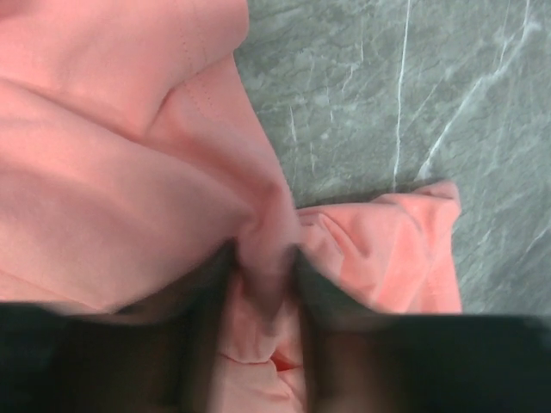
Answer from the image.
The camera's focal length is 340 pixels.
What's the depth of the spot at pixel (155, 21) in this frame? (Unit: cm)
11.7 centimeters.
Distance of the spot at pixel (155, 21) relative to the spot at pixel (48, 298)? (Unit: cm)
10.4 centimeters.
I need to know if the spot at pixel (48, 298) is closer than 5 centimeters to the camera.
No.
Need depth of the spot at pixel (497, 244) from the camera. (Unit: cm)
29.1 centimeters.
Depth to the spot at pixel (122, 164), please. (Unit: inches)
4.7 inches.
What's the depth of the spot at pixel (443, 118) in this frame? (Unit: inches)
8.8 inches.
